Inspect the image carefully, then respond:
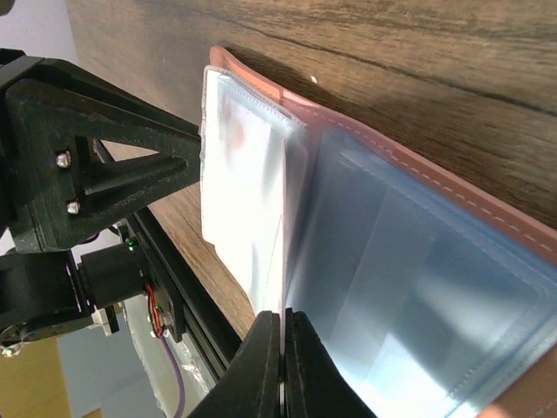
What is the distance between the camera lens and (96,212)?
146 mm

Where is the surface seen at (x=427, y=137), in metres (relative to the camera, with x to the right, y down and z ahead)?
(0.036, -0.017, 0.080)

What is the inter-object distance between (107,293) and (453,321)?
35.5cm

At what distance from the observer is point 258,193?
12.7 centimetres

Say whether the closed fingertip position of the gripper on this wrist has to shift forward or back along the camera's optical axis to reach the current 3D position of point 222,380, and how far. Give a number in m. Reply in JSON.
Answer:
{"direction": "back", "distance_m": 0.037}

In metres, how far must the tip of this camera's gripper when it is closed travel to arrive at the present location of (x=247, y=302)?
0.104

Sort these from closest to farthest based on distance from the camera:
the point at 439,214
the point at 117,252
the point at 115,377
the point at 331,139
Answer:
the point at 439,214 < the point at 331,139 < the point at 117,252 < the point at 115,377

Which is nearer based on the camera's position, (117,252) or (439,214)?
(439,214)

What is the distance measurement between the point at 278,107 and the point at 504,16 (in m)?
0.064

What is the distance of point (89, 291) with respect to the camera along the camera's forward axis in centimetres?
34.3

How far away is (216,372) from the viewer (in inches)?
11.47

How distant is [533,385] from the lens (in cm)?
7.1

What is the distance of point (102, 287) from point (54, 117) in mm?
276

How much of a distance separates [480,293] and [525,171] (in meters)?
0.027

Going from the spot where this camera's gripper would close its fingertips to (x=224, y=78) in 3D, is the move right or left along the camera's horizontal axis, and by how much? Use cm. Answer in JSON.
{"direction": "left", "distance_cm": 2.1}

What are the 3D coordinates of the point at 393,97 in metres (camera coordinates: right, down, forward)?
(0.029, -0.028, 0.085)

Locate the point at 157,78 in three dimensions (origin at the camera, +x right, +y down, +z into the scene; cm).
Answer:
(-7.9, -8.6, 22.3)

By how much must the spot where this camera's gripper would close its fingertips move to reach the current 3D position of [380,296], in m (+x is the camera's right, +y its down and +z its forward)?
(0.028, -0.009, 0.003)

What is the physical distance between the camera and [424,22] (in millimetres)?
74

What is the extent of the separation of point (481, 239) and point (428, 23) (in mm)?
48

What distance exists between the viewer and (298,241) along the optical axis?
126 millimetres

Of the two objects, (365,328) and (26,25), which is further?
(26,25)

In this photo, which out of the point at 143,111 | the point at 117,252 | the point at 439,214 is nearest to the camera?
the point at 439,214

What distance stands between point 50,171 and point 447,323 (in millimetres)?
141

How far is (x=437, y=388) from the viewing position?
0.089 metres

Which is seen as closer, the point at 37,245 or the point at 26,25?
the point at 37,245

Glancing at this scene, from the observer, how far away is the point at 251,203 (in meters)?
0.132
